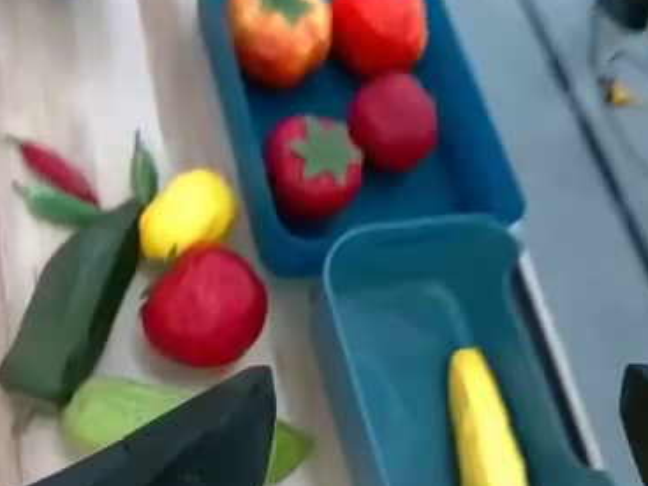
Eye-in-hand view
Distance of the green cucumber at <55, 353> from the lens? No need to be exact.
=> 11 inches.
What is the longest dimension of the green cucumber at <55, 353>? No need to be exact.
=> 5 inches.
